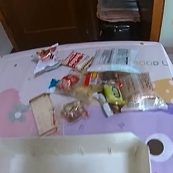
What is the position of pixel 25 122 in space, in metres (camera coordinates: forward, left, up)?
(0.444, 0.162, -0.090)

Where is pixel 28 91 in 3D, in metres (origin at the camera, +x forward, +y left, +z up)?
(0.512, 0.173, -0.010)

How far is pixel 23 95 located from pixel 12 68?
15.9cm

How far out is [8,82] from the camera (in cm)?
55.6

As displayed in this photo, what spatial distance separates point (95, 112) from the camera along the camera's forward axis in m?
0.430

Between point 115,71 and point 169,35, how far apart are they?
0.682 metres

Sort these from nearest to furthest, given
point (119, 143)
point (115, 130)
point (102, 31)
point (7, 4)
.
point (119, 143)
point (115, 130)
point (102, 31)
point (7, 4)

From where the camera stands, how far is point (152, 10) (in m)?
0.826

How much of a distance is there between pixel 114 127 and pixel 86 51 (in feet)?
0.946

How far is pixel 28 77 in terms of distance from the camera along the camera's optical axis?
0.553m

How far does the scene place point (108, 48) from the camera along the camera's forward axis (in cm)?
57.8

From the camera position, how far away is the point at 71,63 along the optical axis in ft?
1.770

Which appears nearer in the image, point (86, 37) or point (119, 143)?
point (119, 143)

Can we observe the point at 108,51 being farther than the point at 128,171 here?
Yes

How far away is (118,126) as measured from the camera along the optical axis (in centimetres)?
39.5

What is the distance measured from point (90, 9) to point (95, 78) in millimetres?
1190

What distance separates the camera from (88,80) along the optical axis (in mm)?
438
